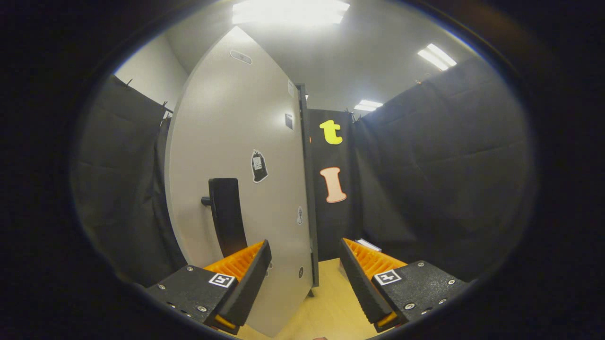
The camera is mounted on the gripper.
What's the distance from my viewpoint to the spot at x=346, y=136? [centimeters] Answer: The spot at x=346, y=136 sits about 119.8 centimeters away.
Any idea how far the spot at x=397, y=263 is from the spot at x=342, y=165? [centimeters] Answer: Roughly 109.5 centimeters.
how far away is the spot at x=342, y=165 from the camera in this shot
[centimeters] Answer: Around 114.4 centimeters.
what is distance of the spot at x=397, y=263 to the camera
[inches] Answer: Somewhere near 3.2 inches.
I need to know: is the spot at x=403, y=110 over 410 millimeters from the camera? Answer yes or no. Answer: Yes.
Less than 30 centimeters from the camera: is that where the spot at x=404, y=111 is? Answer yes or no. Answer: No.
